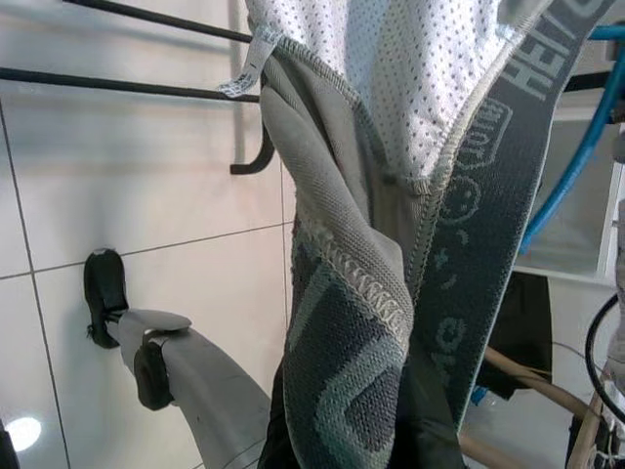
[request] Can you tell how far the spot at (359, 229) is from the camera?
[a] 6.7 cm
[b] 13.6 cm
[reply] [a] 6.7 cm
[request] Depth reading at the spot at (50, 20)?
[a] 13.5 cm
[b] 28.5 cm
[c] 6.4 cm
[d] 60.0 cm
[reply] [d] 60.0 cm
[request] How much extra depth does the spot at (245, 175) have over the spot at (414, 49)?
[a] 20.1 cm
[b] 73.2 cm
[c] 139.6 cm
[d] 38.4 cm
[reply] [b] 73.2 cm
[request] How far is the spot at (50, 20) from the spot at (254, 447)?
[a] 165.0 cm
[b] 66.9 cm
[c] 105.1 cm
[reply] [b] 66.9 cm
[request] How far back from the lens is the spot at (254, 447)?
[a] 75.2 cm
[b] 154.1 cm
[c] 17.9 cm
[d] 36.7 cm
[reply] [d] 36.7 cm
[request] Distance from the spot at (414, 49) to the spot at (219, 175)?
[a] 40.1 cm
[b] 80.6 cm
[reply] [b] 80.6 cm
